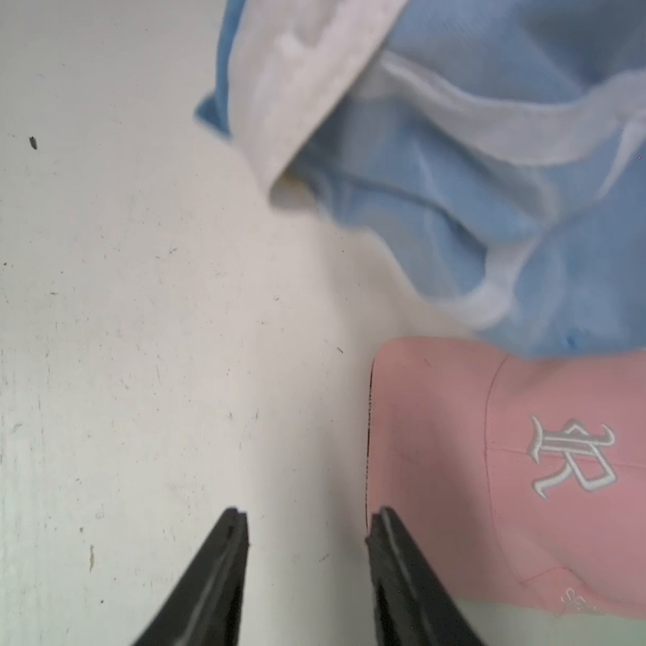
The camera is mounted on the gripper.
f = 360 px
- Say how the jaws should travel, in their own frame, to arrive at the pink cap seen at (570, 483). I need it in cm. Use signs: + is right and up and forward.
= (14.5, -7.5, 7.9)
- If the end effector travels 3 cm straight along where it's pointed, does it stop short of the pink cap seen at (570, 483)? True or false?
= True.
